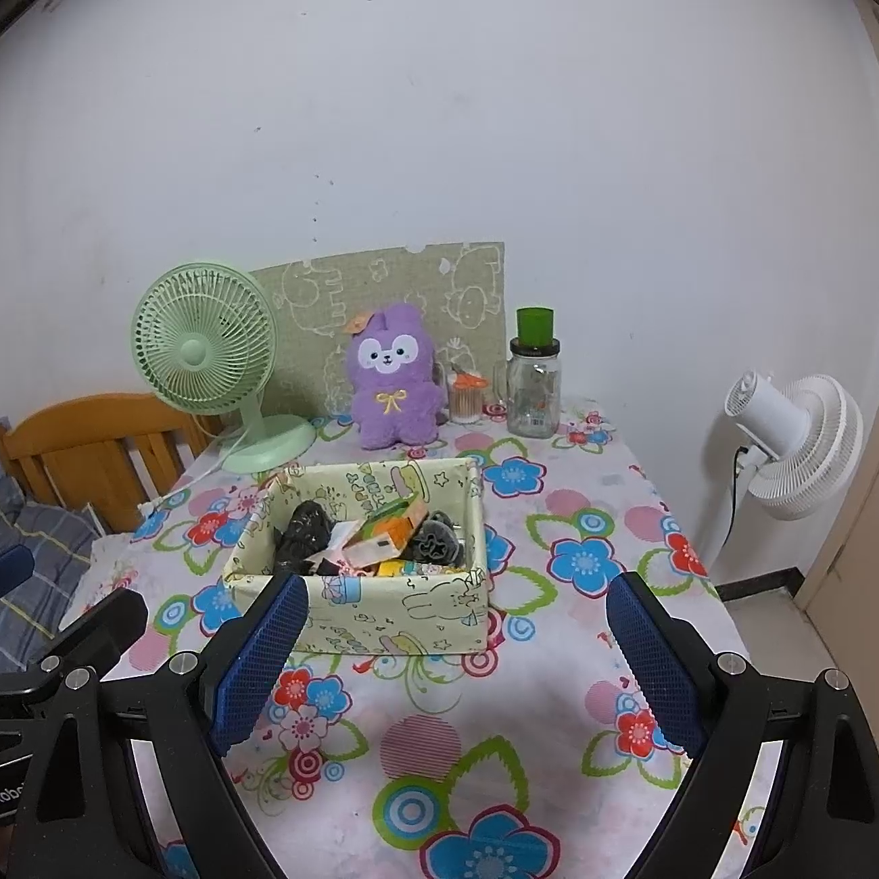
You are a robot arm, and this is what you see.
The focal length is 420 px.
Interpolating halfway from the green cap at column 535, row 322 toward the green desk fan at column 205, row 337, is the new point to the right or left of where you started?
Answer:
left
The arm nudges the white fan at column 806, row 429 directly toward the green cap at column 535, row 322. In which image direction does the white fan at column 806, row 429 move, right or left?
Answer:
left
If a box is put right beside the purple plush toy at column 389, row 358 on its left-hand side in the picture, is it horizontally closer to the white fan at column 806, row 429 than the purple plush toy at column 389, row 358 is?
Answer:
no
